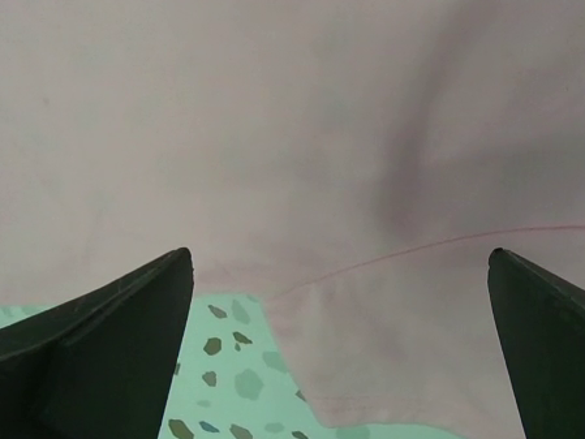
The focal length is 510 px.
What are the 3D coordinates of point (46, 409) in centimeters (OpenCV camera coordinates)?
(-3.7, 2.8, 8.2)

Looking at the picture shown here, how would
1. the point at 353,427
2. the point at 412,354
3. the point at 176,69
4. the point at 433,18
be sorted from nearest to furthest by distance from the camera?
the point at 433,18 → the point at 176,69 → the point at 412,354 → the point at 353,427

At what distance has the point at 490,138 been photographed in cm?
17.4

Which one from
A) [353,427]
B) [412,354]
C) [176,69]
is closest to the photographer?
[176,69]

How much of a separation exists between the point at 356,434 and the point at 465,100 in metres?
0.176

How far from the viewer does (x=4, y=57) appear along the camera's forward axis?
234 millimetres

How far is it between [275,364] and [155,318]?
0.144 metres

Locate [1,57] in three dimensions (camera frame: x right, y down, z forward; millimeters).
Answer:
(-127, -71, 234)

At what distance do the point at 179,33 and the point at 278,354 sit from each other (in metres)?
0.153

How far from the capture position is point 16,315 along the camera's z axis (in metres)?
0.313

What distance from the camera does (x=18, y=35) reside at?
22.6cm

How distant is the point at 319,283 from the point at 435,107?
0.305 ft

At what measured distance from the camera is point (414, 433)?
246 mm

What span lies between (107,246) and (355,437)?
0.512 feet

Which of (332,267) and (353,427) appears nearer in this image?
(332,267)

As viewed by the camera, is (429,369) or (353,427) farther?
(353,427)

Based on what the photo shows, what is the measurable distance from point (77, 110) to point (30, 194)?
0.060m

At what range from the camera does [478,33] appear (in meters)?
0.161

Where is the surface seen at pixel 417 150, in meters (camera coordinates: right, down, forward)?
(0.046, -0.026, 0.186)

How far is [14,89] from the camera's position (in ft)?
0.786

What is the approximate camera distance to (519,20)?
0.507 ft

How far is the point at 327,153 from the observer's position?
0.653 ft
